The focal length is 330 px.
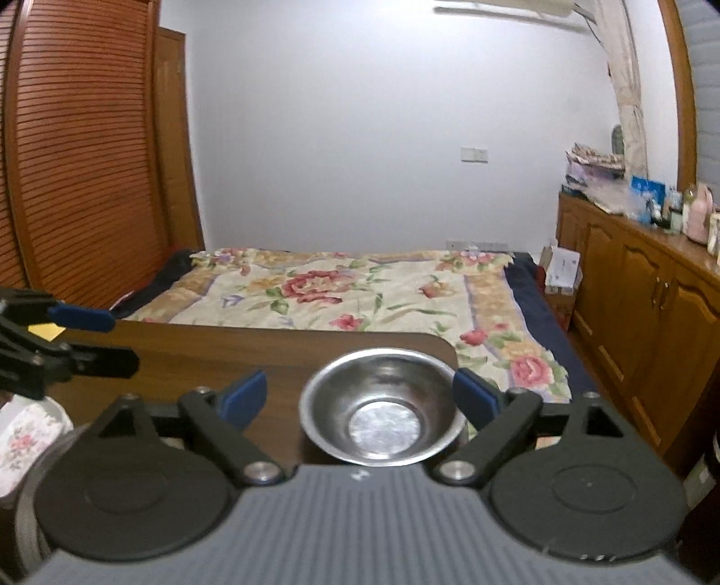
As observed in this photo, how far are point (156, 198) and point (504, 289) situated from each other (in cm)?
145.9

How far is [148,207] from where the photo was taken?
1.18 metres

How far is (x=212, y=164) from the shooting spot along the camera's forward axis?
6.891 ft

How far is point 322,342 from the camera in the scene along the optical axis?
39.0 cm

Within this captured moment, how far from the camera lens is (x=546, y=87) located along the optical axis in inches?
60.56

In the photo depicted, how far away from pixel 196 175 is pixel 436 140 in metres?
1.73

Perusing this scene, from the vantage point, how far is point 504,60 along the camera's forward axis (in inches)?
59.99

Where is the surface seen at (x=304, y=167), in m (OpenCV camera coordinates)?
(-0.378, -0.832, 2.031)

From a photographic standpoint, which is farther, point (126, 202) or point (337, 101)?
point (337, 101)

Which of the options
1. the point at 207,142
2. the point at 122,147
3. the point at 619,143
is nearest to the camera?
the point at 122,147

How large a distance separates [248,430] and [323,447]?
9.6 cm

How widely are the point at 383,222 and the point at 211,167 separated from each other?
4.327ft

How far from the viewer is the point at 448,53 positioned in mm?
1576

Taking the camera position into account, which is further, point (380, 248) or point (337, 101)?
point (380, 248)

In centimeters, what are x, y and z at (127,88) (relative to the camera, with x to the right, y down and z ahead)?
(-95.4, -84.0, 88.9)

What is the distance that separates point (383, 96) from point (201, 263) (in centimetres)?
142.7

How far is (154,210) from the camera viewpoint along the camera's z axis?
1.21 meters

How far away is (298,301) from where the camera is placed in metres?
1.10

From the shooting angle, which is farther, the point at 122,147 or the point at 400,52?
the point at 400,52

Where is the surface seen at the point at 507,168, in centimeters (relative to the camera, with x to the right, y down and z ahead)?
(91.2, -79.4, 183.0)

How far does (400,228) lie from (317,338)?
1815mm

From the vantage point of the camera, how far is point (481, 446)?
6.4 cm

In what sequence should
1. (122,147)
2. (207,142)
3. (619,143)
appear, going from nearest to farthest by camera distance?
(122,147), (619,143), (207,142)
